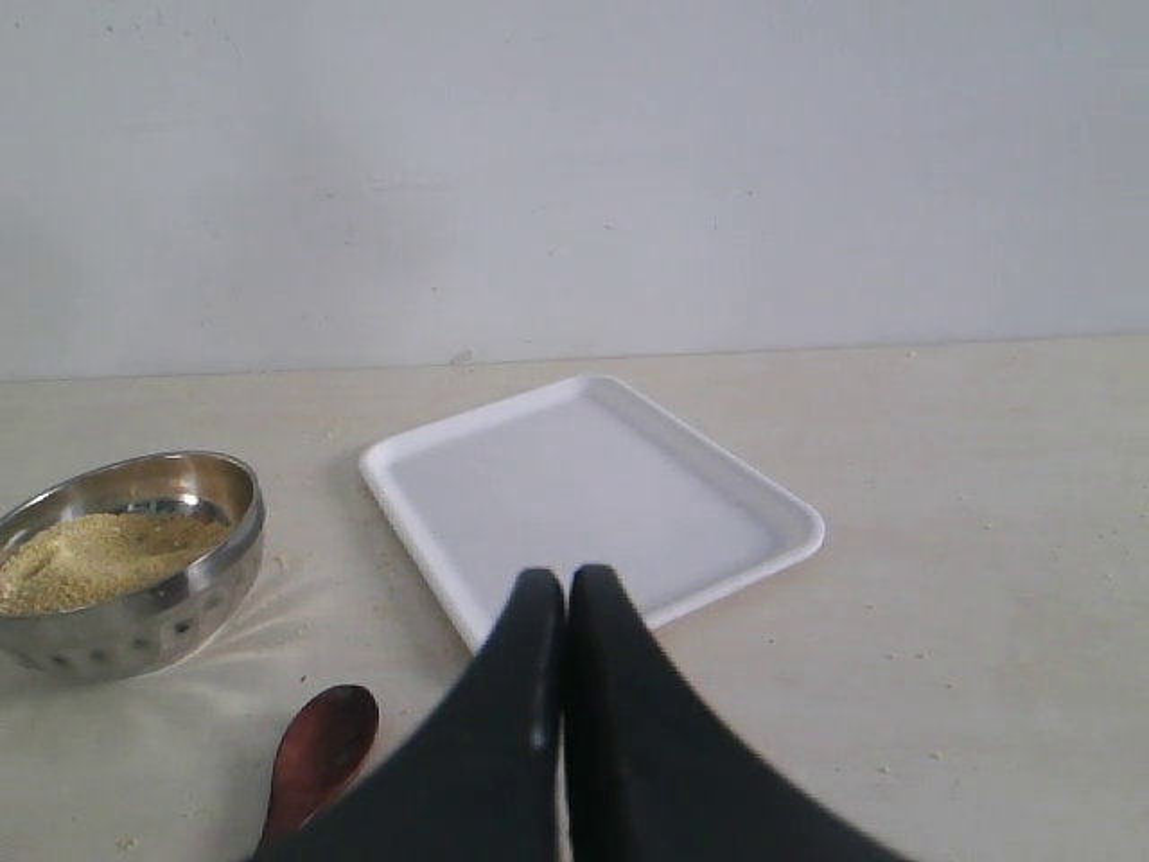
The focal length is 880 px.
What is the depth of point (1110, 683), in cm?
36.5
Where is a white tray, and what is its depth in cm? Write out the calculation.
Position in the image: (568, 474)
Endpoints: (419, 566), (738, 460)
Apparent span = √((738 - 419)² + (566 - 460)²) = 336 px
Actual span ≈ 19.7 cm
Distance = focal length · actual span / apparent span = 880 · 19.7 / 336 = 51.6 cm
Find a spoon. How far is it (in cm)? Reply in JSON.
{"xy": [329, 737], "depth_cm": 37.8}
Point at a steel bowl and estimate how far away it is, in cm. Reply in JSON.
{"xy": [130, 636], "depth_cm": 40.1}
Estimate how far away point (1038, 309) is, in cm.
63.1
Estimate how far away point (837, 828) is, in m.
0.064
